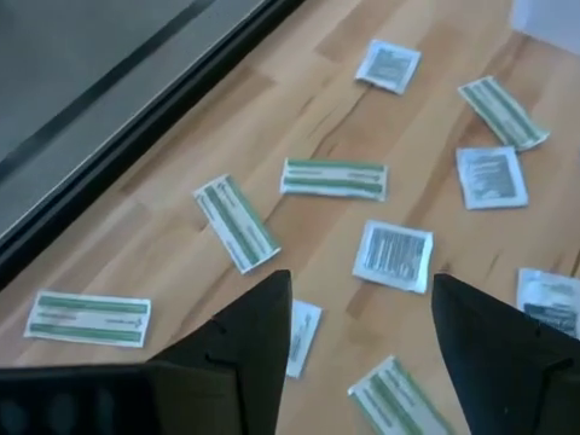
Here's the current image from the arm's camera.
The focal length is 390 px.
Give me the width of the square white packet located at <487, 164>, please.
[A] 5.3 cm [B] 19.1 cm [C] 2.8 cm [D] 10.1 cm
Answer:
A
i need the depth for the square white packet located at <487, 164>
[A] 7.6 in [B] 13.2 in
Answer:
B
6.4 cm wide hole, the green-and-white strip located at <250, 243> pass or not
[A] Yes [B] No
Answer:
A
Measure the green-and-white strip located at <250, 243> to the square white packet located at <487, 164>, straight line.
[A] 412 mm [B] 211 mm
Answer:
B
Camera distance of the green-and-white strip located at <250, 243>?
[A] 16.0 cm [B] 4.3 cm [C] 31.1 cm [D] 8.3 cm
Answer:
C
